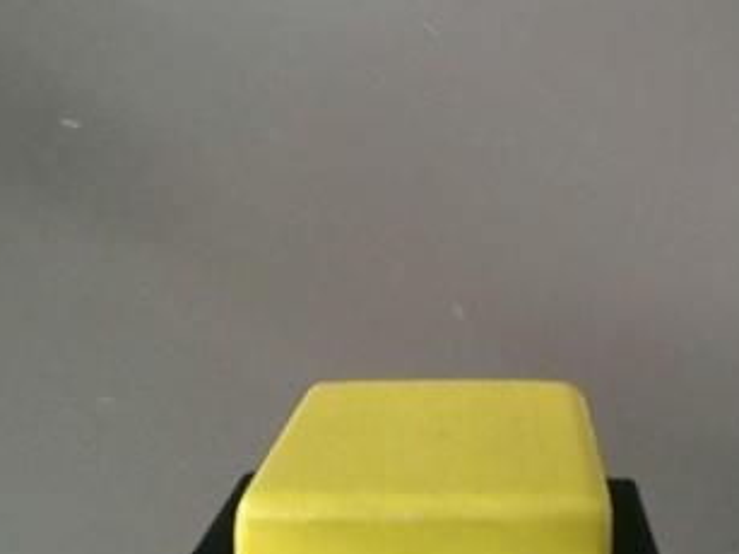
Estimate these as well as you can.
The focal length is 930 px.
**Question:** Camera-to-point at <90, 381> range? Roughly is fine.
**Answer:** approximately 520 millimetres

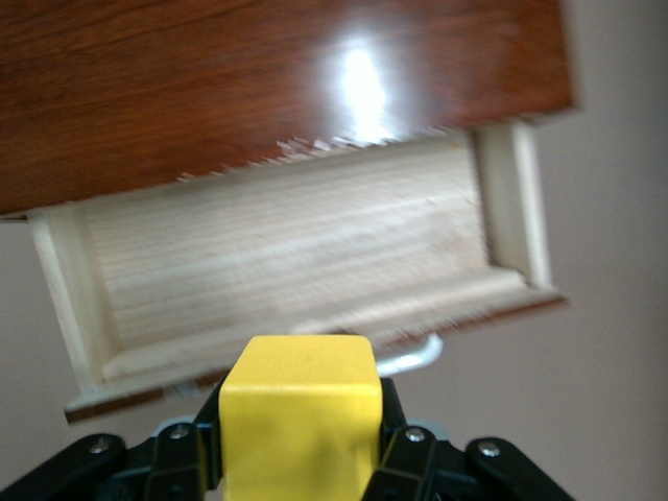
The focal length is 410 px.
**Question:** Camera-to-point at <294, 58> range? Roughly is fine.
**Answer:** approximately 218 millimetres

